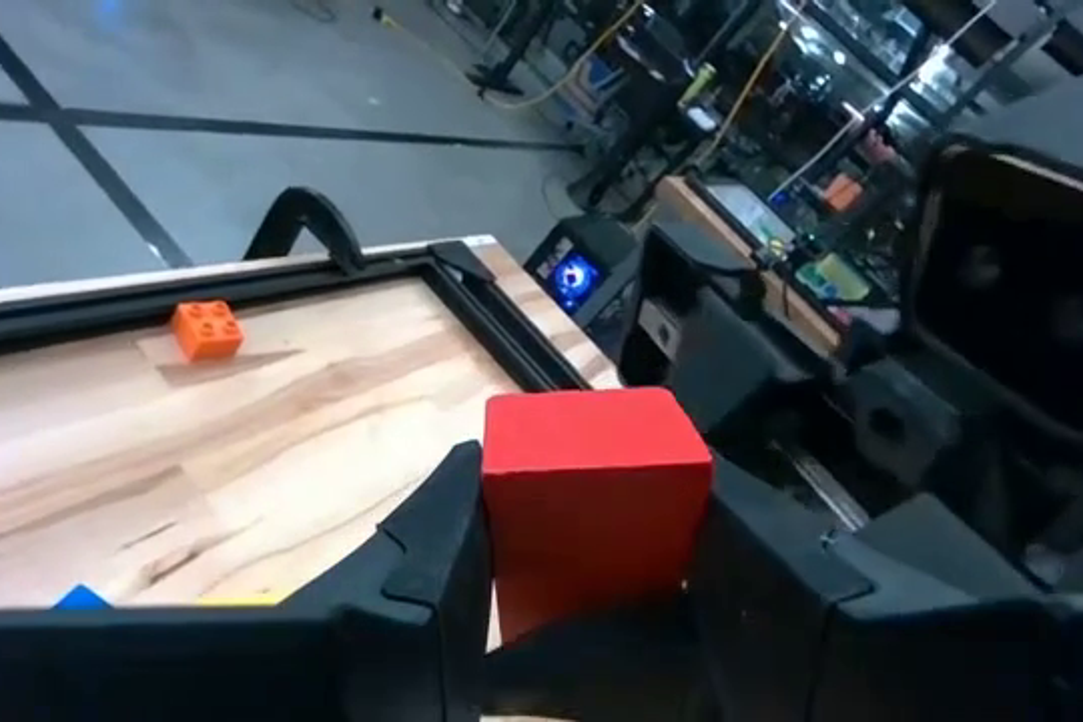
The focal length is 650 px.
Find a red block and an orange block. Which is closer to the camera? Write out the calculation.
Red block: pixel (598, 458), depth ≈ 8.5 cm
Orange block: pixel (205, 327), depth ≈ 41.2 cm
Comparison: 8.5 < 41.2
Closer: red block
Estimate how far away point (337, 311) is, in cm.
53.7
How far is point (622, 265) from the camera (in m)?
2.033
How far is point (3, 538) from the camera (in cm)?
28.5
